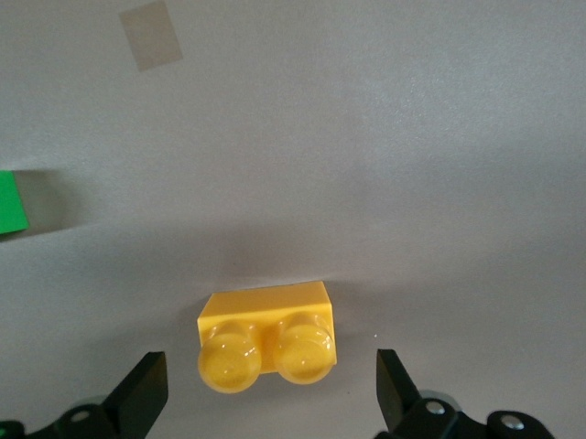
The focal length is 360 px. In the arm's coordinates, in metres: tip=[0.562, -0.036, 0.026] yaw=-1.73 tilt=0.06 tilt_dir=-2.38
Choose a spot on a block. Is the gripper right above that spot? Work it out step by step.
Block: pixel (257, 331)
Spot straight below the gripper: (273, 357)
Error right in the picture ≈ -0.007 m
Error up in the picture ≈ 0.012 m
Picture right, in the arm's axes = (cos(yaw), sin(yaw)) = (cos(-1.73), sin(-1.73)) = (-0.159, -0.987)
Picture up, in the arm's axes = (-sin(yaw), cos(yaw)) = (0.987, -0.159)
Move = error right × picture right + error up × picture up = -0.007 × (-0.159, -0.987) + 0.012 × (0.987, -0.159) = (0.013, 0.005) m
New position = tip + move = (0.562, -0.036) + (0.013, 0.005) = (0.575, -0.031) m
Distance to move = √(0.013² + 0.005²) = 0.014 m
Lined up (within 0.02 m)? 0.014 < 0.02, so yes
